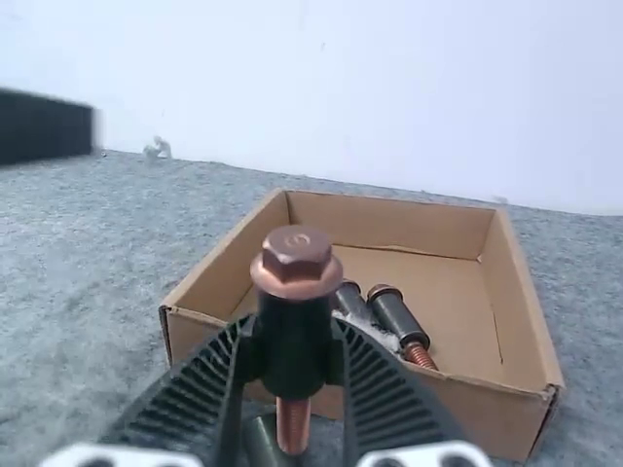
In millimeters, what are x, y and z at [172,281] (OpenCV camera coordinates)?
(-94, 30, 280)

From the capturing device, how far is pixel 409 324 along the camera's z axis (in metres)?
0.210

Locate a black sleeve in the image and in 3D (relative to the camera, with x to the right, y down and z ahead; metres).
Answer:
(293,326), at (-0.007, 0.022, 0.107)

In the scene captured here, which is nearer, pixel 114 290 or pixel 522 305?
pixel 522 305

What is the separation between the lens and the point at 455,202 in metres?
0.407

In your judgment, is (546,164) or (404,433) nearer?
(404,433)

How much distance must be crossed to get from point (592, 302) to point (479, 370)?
0.107 metres

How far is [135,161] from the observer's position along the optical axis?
19.77 inches

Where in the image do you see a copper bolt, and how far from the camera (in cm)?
(294, 261), 10.0 cm

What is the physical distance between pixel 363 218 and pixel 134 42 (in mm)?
341

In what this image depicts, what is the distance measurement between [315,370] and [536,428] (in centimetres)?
10.0

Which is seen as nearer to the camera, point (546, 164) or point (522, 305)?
point (522, 305)

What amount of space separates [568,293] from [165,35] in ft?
1.429

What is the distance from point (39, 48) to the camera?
20.31 inches

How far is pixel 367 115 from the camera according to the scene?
41.7 centimetres

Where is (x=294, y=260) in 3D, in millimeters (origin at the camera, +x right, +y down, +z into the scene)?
(-6, 6, 100)

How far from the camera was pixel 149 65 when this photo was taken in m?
0.475

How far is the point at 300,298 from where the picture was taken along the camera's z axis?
0.335 feet

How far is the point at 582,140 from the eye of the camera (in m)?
0.365
